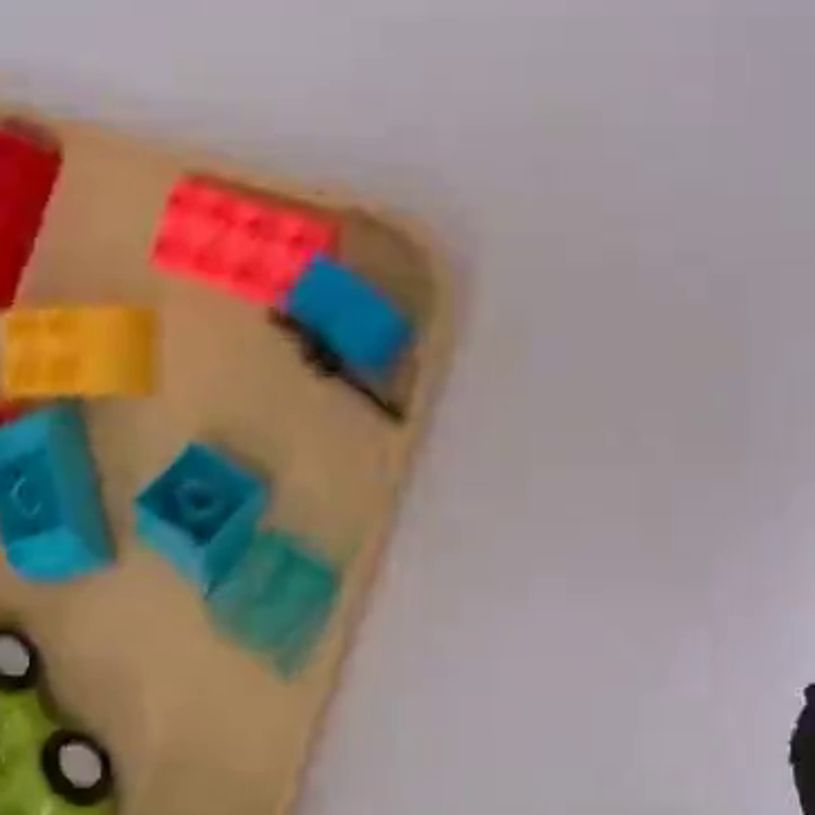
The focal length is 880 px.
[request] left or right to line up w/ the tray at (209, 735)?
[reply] Left.
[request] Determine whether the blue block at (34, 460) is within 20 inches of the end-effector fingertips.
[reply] Yes.
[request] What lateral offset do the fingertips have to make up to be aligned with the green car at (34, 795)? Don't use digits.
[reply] Five inches left.
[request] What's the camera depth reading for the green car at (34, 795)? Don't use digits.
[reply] Twelve inches.
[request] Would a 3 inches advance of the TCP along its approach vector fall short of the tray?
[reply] Yes.
